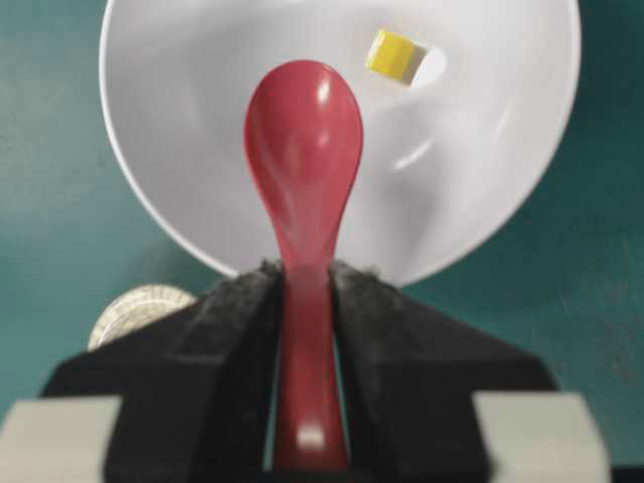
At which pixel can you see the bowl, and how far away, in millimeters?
(482, 151), 240 millimeters

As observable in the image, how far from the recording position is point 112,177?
29.8 cm

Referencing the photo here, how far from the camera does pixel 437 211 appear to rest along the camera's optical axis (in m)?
0.23

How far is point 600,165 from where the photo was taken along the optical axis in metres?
0.26

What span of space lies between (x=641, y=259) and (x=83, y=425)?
0.24m

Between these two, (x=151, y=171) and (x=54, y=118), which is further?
(x=54, y=118)

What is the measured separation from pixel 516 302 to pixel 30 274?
0.22 meters

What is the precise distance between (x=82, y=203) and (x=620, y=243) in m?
0.23

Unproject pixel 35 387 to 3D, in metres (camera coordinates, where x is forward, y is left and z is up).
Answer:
(0.308, 0.133, -0.065)

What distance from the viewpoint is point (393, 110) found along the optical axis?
0.861 ft

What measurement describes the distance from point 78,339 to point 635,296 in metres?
0.24

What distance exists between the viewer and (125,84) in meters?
0.23

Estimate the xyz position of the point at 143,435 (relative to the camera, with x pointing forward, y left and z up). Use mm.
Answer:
(72, 19, -20)

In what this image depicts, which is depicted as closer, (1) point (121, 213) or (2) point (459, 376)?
(2) point (459, 376)

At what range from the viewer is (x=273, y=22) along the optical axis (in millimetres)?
264

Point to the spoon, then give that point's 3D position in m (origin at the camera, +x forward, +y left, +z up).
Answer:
(301,151), at (0.179, 0.005, 0.027)

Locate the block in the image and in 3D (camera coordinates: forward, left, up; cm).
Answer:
[392, 55], at (25.5, -2.9, 7.6)

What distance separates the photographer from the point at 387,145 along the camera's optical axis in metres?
0.26

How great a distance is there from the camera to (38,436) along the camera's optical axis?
72mm

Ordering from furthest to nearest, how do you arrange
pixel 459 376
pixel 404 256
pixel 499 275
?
pixel 499 275, pixel 404 256, pixel 459 376
